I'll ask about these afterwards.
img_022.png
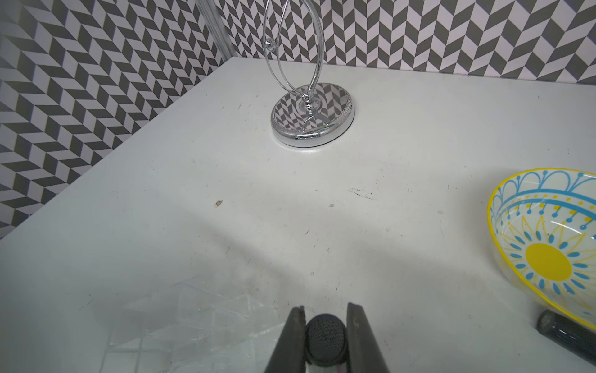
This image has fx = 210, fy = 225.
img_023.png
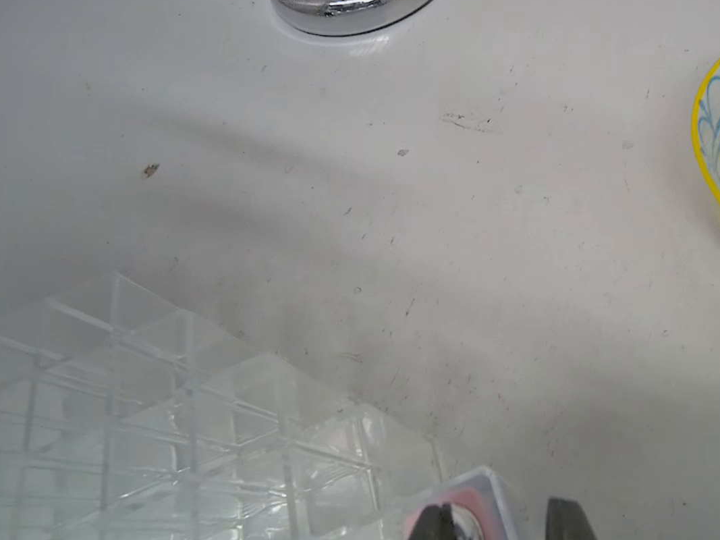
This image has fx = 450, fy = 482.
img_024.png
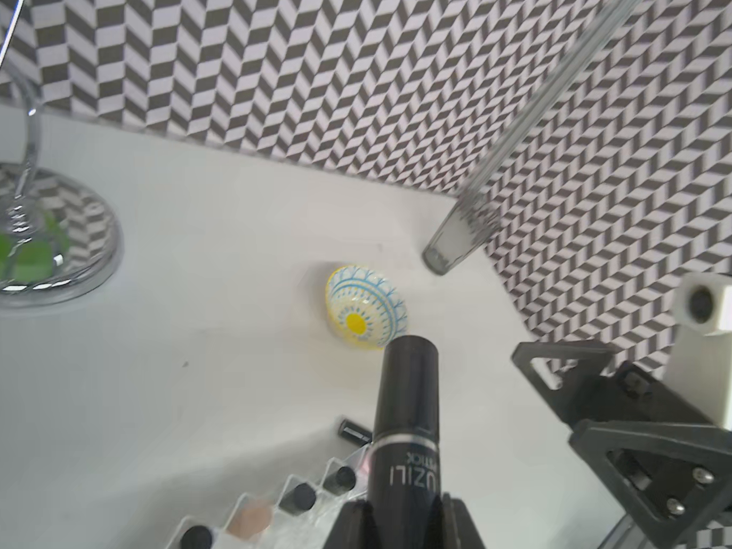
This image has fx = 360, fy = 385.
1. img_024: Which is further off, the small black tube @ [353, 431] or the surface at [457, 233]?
the surface at [457, 233]
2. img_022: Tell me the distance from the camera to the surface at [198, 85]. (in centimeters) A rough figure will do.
52 cm
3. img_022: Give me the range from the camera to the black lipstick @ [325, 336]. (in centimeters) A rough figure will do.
8 cm
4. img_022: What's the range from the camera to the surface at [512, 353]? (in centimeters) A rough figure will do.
16 cm
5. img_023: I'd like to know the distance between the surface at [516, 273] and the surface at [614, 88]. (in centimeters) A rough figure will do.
12 cm
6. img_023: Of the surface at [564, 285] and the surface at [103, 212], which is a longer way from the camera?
the surface at [103, 212]
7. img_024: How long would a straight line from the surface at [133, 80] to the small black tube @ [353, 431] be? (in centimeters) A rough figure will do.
48 cm
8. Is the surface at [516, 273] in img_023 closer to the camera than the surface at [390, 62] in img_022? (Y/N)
Y
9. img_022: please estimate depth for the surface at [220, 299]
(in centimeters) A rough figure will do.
22 cm
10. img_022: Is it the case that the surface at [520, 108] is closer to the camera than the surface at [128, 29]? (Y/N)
Y
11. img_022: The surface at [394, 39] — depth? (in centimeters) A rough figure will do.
38 cm
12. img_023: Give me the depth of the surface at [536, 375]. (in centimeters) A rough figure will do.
18 cm
